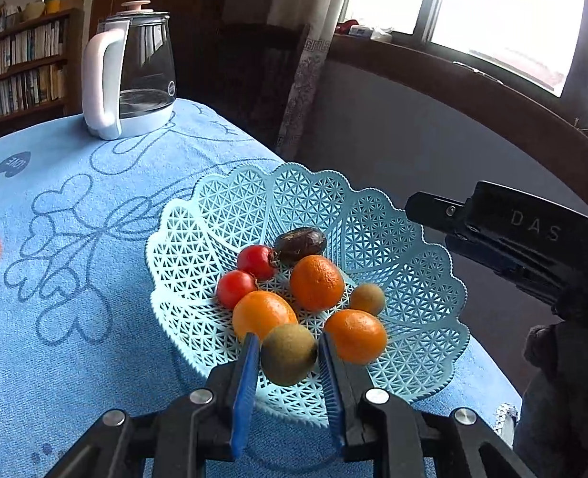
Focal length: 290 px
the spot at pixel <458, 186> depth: 0.623 m
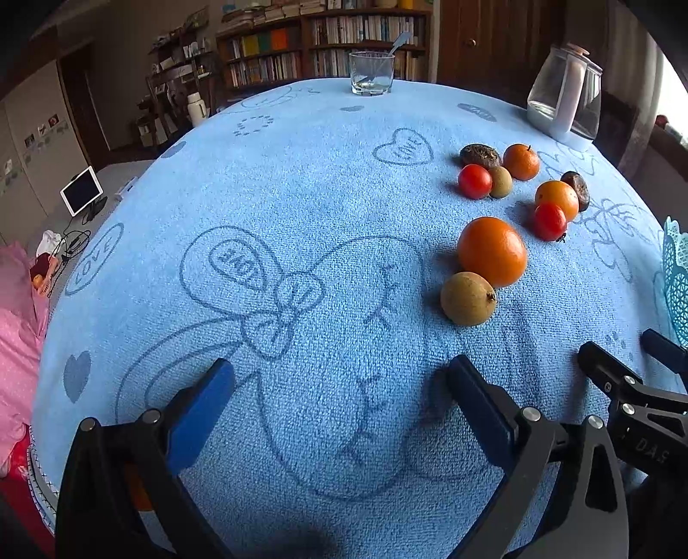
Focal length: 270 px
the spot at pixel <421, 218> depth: 0.169 m
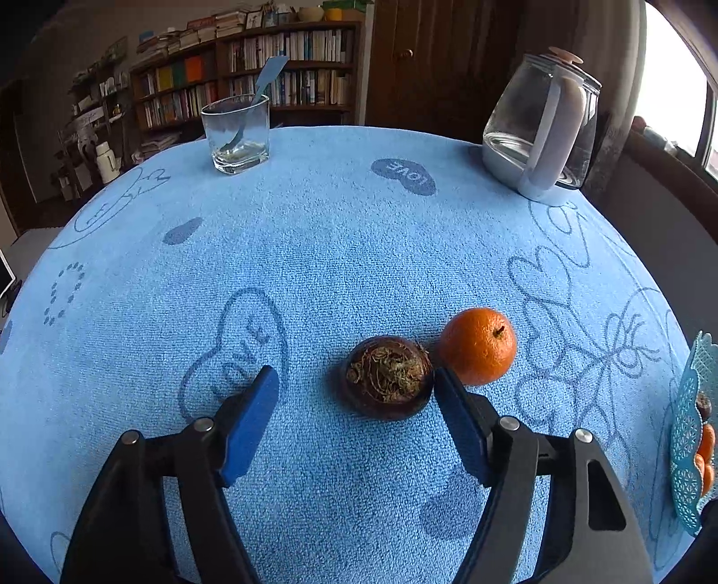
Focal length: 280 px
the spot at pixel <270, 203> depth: 0.211 m
